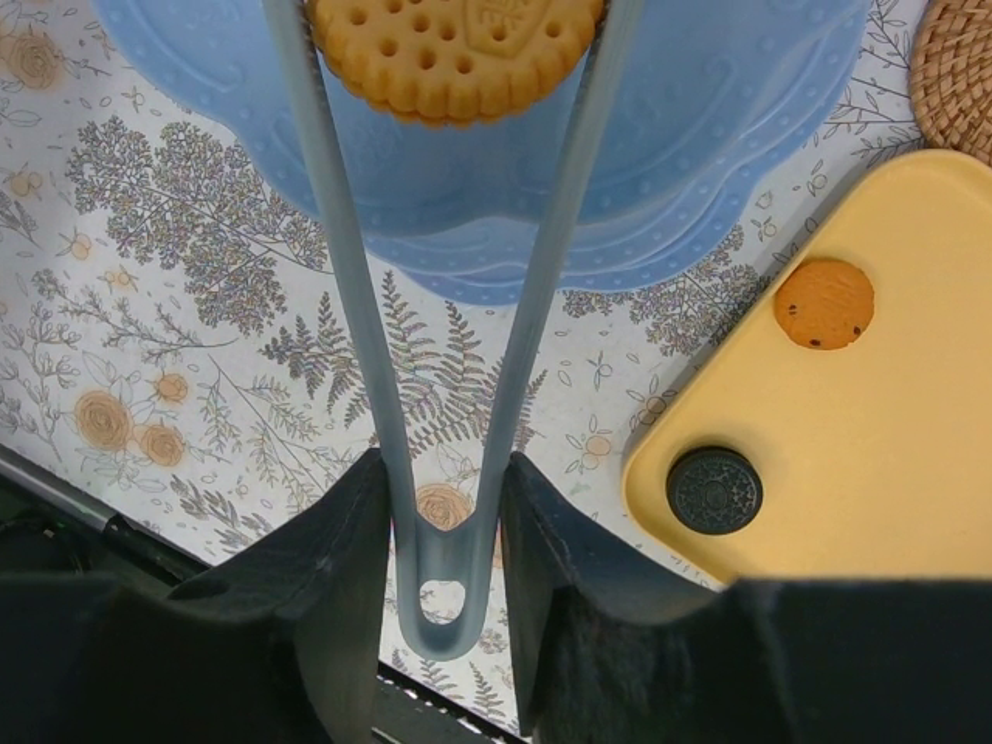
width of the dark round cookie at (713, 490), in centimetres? It's about 4.7 cm across.
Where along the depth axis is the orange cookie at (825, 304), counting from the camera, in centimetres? Estimated at 30.7 cm.
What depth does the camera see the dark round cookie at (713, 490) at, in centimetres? The dark round cookie at (713, 490) sits about 33.5 cm away.
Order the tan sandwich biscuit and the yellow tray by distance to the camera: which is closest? That would be the tan sandwich biscuit.
